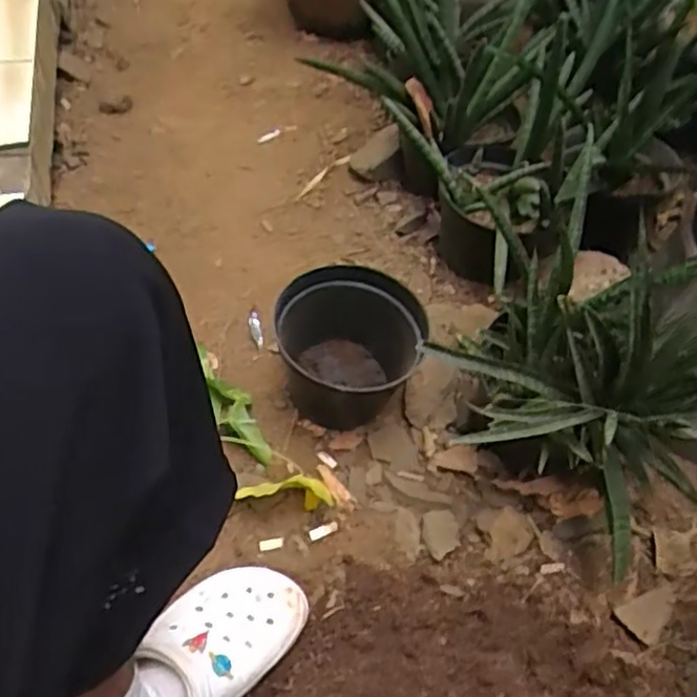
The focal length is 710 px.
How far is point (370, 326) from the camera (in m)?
0.805
